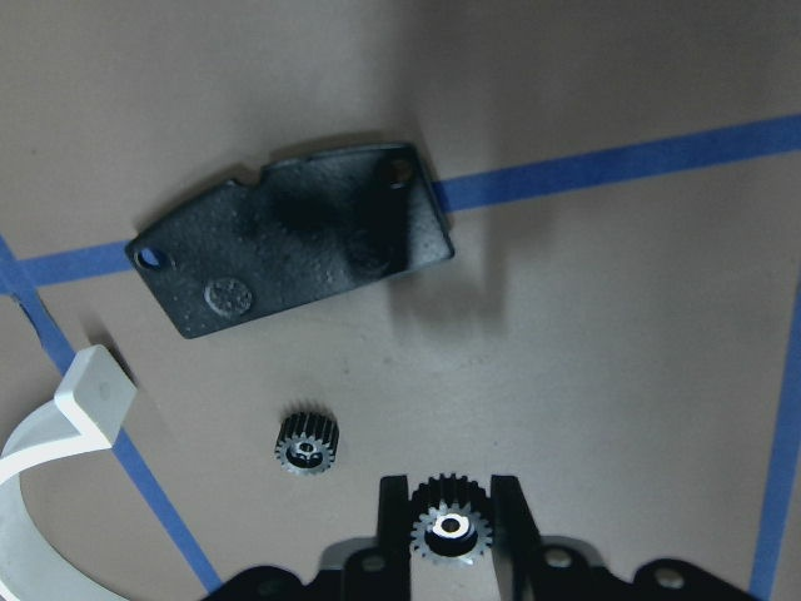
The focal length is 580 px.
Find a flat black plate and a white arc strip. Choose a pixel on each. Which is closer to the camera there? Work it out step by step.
Flat black plate: pixel (295, 238), depth ~ 16.0 cm
White arc strip: pixel (63, 426), depth ~ 19.2 cm
Comparison: 16.0 < 19.2
Closer: flat black plate
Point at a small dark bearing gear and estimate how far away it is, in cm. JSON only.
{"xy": [451, 530], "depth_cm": 12.7}
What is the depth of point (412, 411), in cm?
20.6
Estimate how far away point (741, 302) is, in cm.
17.8
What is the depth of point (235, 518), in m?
0.241
